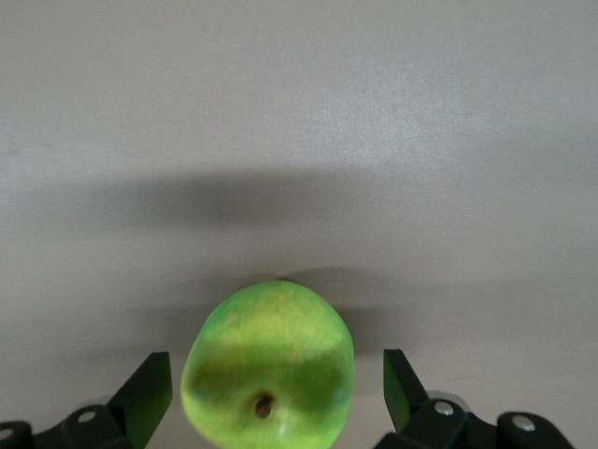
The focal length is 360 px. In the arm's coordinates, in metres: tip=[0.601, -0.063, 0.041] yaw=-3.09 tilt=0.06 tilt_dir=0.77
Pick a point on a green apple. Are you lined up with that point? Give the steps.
Green apple: at (268, 383)
Going straight down, the gripper lands at: (277, 357)
Gap right in the image ≈ -0.001 m
Gap up in the image ≈ 0.001 m
Image right, in the arm's axes = (cos(yaw), sin(yaw)) = (cos(-3.09), sin(-3.09)) = (-0.999, -0.052)
Image up, in the arm's axes = (-sin(yaw), cos(yaw)) = (0.052, -0.999)
Move = gap right × image right + gap up × image up = -0.001 × (-0.999, -0.052) + 0.001 × (0.052, -0.999) = (0.001, -0.001) m
New position = tip + move = (0.601, -0.063) + (0.001, -0.001) = (0.602, -0.064) m
Distance to move = √(0.001² + (-0.001)²) = 0.001 m
Lined up (within 0.02 m)? 0.001 < 0.02, so yes
